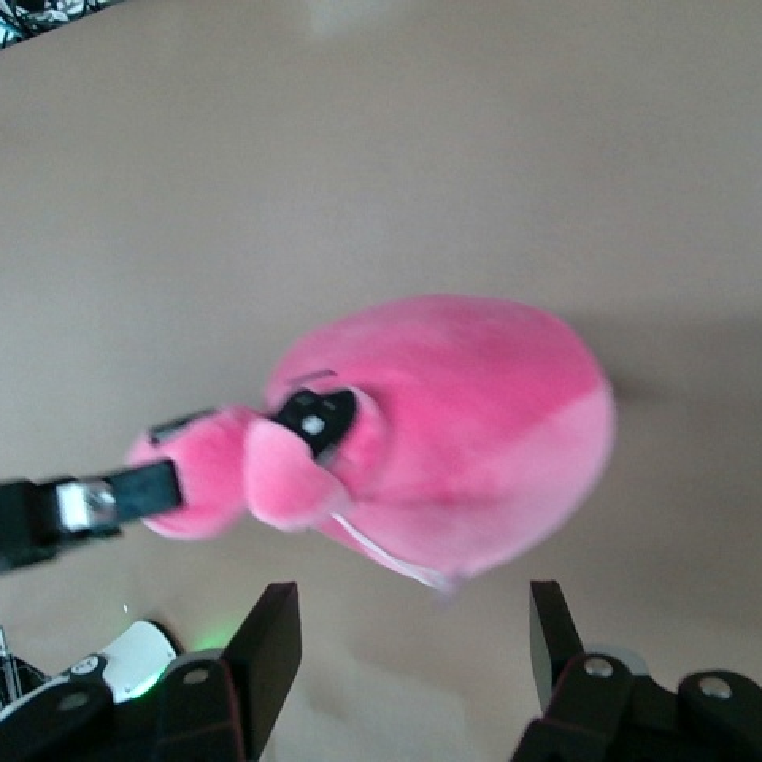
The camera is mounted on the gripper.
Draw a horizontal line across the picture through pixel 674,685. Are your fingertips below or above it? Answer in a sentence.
The fingertips appear above pixel 674,685 in the picture.
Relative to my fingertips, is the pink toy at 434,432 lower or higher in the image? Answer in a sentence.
In the image, the pink toy at 434,432 appears higher than the fingertips.
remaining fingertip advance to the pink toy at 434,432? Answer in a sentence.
Ignoring sideways offset, the pink toy at 434,432 is ahead of the fingertips along the gripper's pointing direction by 6.5 in.
